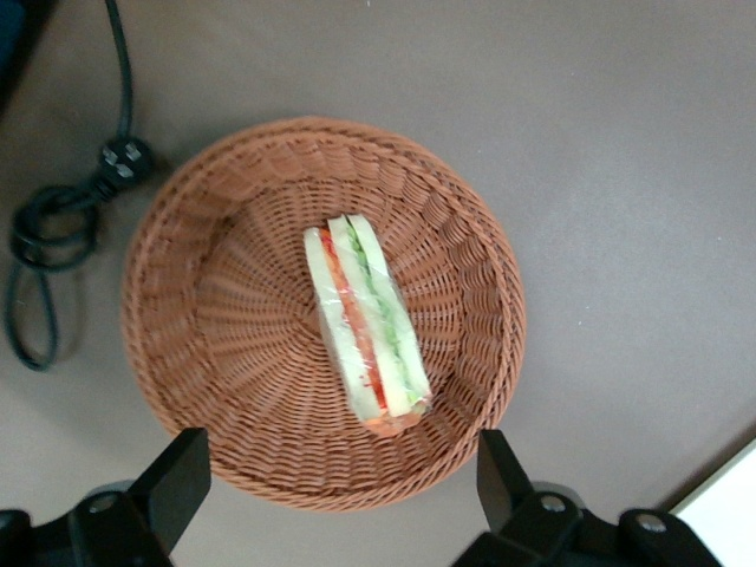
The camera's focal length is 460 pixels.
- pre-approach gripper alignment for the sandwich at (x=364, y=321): Right: 0.2 cm, up: 1.2 cm.
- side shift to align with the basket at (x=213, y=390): Left: 12.7 cm.
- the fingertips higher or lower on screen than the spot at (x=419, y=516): Higher.
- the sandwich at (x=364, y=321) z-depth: 28.5 cm.
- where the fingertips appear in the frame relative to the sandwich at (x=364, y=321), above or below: Below.
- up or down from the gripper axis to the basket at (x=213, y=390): Down.
